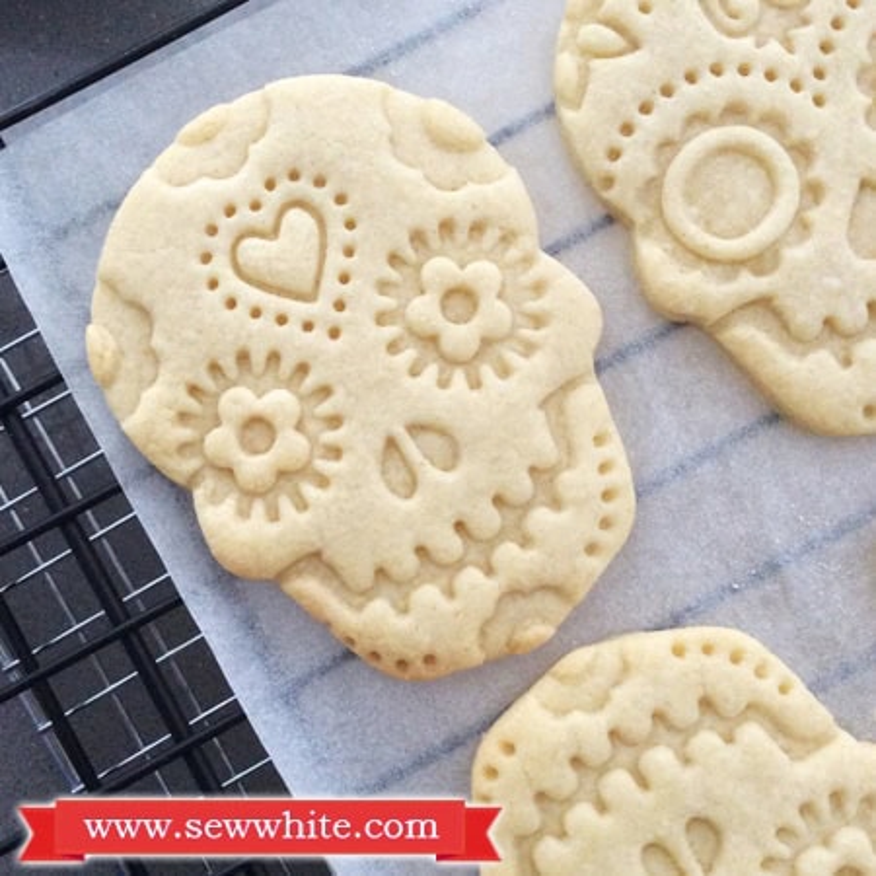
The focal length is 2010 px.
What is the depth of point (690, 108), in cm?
30.7
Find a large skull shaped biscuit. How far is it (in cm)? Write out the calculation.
Location: (363, 368)
Endpoints: (205, 117), (538, 643)
Apparent size = √((538 − 205)² + (643 − 117)²) = 623 px
Real size ≈ 9.3 cm
Depth = focal length × real size ÷ apparent size = 2010 × 9.3 ÷ 623 = 30.0 cm
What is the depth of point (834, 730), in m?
0.301
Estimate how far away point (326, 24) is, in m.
0.312
